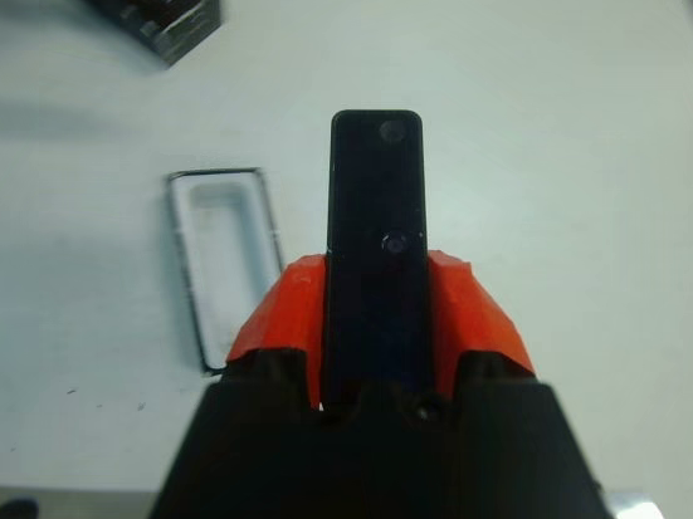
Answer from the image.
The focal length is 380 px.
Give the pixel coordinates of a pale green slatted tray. Not found
